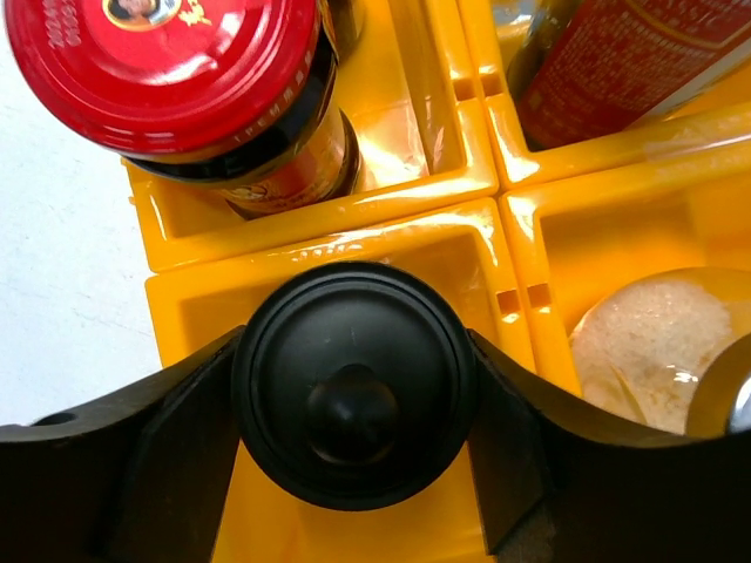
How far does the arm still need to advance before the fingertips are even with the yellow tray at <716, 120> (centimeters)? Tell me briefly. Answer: Still 5.5 centimetres.
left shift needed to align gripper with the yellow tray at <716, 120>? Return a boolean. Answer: false
